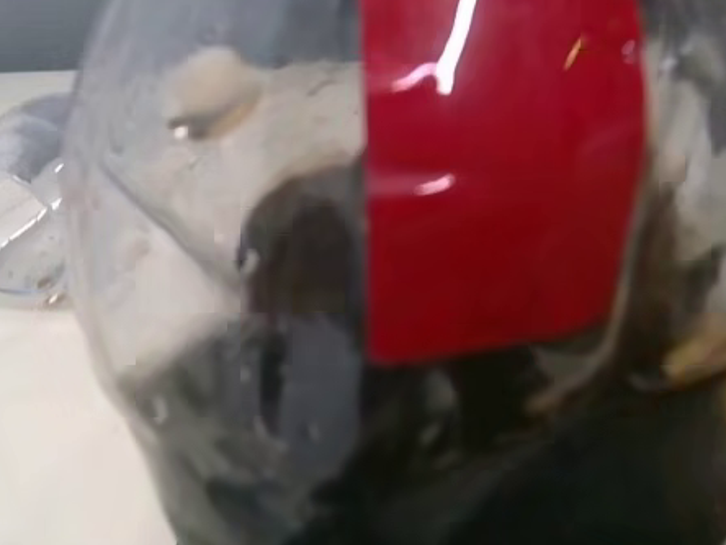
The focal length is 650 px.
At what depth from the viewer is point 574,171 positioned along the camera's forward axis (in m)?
0.11

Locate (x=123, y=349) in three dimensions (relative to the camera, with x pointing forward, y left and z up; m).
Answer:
(0.147, 0.056, -0.018)

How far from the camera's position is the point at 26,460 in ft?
0.62

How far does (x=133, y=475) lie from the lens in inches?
7.33

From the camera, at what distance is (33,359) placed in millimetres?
231

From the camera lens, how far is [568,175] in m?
0.11

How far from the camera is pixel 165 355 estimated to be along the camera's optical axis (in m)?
0.13

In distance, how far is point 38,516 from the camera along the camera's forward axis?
0.17m

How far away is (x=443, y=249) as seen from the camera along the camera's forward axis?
0.11 metres

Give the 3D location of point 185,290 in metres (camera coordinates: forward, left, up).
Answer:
(0.144, 0.040, -0.004)

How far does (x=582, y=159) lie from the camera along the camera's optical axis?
0.348ft
